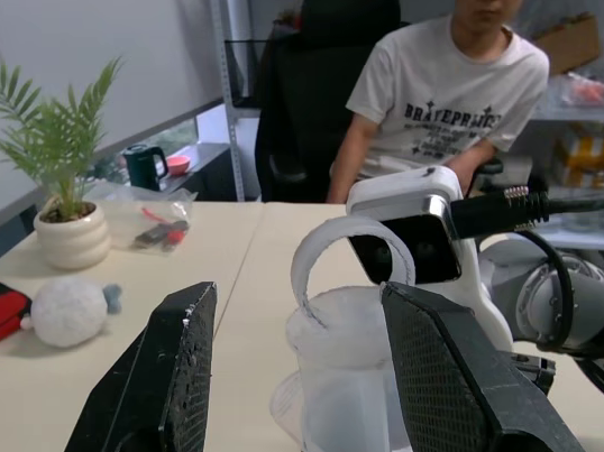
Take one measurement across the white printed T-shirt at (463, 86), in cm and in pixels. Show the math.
Real size ≈ 47.2 cm
Edge pixels: (349, 108), (548, 70)
Size in pixels = sqrt((548 - 349)^2 + (108 - 70)^2) = 203 px
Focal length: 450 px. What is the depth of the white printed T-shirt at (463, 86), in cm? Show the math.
Depth = focal length * real size / size in pixels = 450 * 47.2 / 203 = 104.6 cm
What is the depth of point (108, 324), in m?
0.512
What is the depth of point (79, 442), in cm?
6.1
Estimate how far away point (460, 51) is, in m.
1.029
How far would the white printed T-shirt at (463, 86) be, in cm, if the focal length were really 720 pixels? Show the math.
Depth = focal length * real size / size in pixels = 720 * 47.2 / 203 = 167.4 cm
